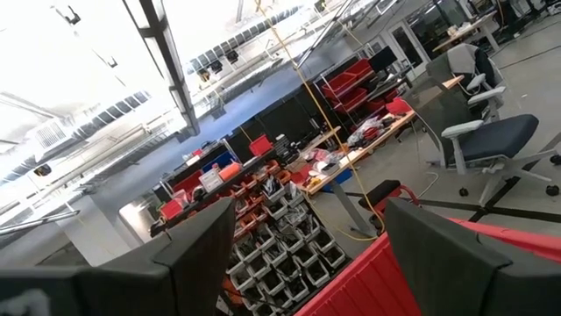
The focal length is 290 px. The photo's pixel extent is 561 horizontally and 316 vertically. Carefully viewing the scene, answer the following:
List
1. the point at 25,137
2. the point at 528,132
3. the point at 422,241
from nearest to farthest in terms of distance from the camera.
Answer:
the point at 422,241
the point at 528,132
the point at 25,137

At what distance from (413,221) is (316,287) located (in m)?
2.303

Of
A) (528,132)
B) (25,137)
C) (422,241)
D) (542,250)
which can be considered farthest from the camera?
(25,137)

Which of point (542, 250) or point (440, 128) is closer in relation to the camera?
point (542, 250)

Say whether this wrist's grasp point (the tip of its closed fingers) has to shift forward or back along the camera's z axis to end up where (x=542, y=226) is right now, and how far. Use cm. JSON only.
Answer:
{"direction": "forward", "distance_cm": 145.7}

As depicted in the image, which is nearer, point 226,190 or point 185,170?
point 226,190

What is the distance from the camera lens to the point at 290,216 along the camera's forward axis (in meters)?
2.204

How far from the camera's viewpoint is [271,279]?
2.185 m

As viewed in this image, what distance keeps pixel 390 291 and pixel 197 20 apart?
3650mm

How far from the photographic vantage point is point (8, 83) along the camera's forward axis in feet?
8.314

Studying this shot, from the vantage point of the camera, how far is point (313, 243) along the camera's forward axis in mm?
2232

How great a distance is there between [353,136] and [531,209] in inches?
52.96

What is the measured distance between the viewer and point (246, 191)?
2177 mm

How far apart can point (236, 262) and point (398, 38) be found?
4475mm

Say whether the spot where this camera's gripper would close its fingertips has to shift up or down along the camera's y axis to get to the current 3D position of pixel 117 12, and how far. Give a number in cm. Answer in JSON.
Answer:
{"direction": "up", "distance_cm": 133.6}

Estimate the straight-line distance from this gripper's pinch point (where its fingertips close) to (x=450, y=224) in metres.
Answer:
0.048

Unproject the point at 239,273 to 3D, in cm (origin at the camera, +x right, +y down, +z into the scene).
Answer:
(-31.5, 86.6, 215.2)

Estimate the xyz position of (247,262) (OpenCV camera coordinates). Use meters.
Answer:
(-0.254, 0.783, 2.146)

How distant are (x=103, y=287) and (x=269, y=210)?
218.9 cm

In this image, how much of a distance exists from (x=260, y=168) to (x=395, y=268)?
5.766 feet

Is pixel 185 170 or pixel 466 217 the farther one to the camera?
pixel 185 170

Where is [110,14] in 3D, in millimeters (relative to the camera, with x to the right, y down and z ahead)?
(-1527, -1289, 2507)

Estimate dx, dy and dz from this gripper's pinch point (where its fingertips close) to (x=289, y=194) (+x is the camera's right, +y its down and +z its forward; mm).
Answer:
(55, 254, 2098)

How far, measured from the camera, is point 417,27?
475.6 centimetres

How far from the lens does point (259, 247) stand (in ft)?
7.147

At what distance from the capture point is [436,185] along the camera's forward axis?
263.1 cm

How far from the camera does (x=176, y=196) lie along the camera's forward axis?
7.185ft
